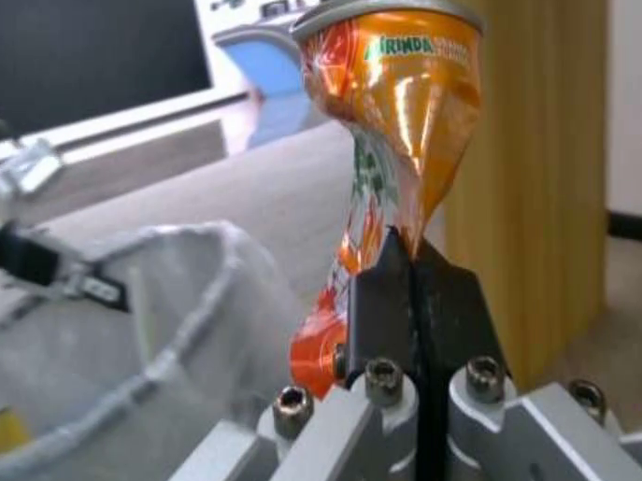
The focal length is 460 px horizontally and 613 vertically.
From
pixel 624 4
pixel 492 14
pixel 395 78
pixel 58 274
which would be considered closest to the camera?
pixel 395 78

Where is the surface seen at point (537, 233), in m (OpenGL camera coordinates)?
(0.348, 0.008, -0.700)

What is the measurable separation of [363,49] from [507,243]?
59.8cm

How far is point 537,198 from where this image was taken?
690mm

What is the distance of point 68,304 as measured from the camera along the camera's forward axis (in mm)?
414

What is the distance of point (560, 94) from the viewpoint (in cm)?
70.0

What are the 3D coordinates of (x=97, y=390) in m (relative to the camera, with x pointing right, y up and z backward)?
(-0.200, -0.102, -0.423)

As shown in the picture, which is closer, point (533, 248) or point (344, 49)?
point (344, 49)

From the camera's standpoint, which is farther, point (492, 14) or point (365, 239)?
point (492, 14)

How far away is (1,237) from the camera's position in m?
0.382

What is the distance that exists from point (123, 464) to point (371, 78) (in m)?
0.222

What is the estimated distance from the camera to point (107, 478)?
0.838 feet

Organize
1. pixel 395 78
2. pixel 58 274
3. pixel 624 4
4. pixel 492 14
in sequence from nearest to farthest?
1. pixel 395 78
2. pixel 58 274
3. pixel 492 14
4. pixel 624 4

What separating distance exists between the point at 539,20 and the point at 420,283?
2.151 feet

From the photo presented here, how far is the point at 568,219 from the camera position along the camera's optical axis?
75.3 centimetres

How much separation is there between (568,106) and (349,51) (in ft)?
2.377

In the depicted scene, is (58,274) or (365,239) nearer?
(365,239)

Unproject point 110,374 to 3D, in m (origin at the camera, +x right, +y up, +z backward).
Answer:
(-0.190, -0.091, -0.427)

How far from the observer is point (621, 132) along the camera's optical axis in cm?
98.0

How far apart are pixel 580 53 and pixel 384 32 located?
0.755 meters

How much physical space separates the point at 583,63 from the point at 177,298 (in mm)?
698

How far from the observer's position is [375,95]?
0.123 meters

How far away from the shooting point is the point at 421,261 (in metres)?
0.127
